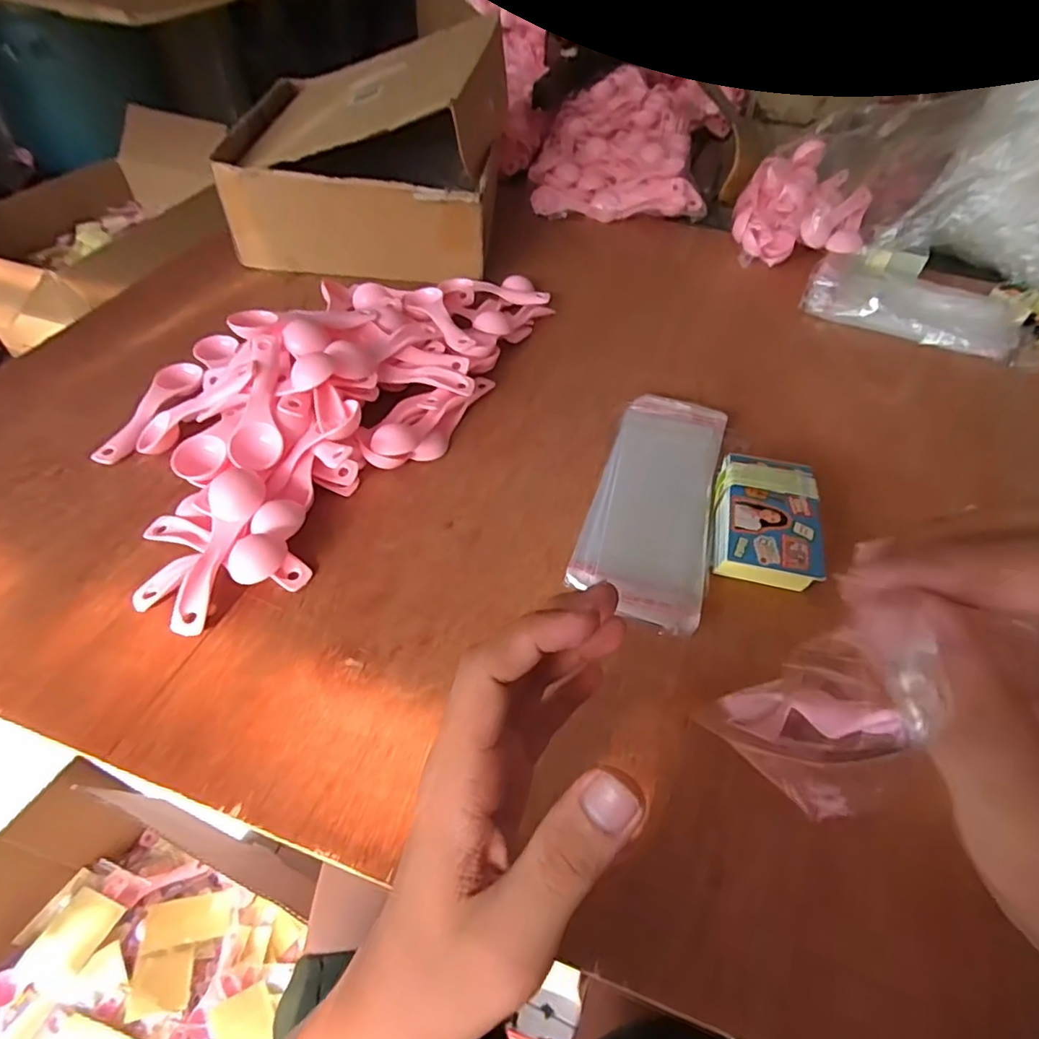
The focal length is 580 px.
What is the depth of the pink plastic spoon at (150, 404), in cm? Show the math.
Opposite edges: (94, 462), (196, 364)
Real size across the view: about 11.0 cm
Size in the image = sqrt((196 - 94)^2 + (462 - 364)^2) = 141 px
Distance from the camera = focal length * real size / size in the image = 580 * 11.0 / 141 = 45.2 cm
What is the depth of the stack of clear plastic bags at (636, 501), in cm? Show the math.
Opposite edges: (696, 404), (625, 618)
Real size across the view: about 16.7 cm
Size in the image = sqrt((696 - 625)^2 + (618 - 404)^2) = 225 px
Distance from the camera = focal length * real size / size in the image = 580 * 16.7 / 225 = 43.0 cm
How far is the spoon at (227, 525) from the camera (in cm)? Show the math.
Opposite edges: (246, 470), (171, 630)
Real size across the view: about 11.0 cm
Size in the image = sqrt((246 - 171)^2 + (630 - 470)^2) = 177 px
Distance from the camera = focal length * real size / size in the image = 580 * 11.0 / 177 = 36.0 cm
